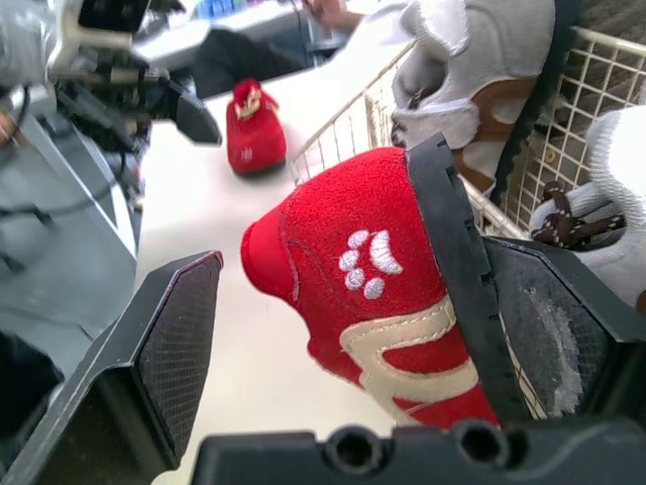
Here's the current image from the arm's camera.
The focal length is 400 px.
The spot at pixel (233, 117) appears at a camera distance of 0.501 meters.
Between the spot at pixel (181, 270) and the red shoe located at (374, 293), the one lying at greater depth is the red shoe located at (374, 293).
Between the spot at pixel (169, 442) and the spot at pixel (373, 333), the one that lies farther from the camera is the spot at pixel (373, 333).
The spot at pixel (290, 213) has a depth from the camera of 0.117 meters.
Seen from the camera, the spot at pixel (212, 255) lies at a depth of 0.111 meters.
Straight-line distance, the red shoe located at (374, 293) to the spot at pixel (373, 333): 0.013 meters.
